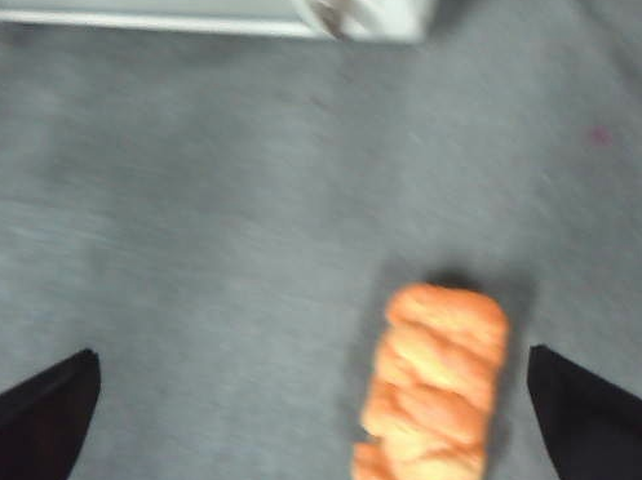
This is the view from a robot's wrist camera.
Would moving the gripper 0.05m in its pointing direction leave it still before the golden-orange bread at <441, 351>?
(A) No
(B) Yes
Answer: (B)
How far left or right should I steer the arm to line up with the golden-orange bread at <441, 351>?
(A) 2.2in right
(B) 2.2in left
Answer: (A)
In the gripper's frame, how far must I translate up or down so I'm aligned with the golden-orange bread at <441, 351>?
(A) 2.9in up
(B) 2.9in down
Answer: (B)
